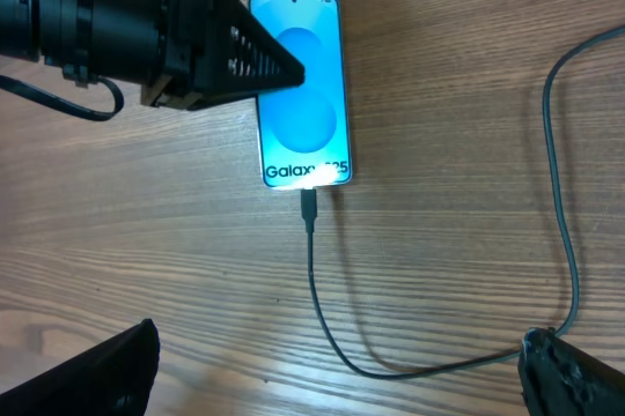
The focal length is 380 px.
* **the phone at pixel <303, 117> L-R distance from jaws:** 1.2 in to the left
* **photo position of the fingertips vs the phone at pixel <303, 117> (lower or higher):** lower
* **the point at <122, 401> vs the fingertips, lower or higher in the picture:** lower
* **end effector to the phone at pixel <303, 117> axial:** 9.0 in
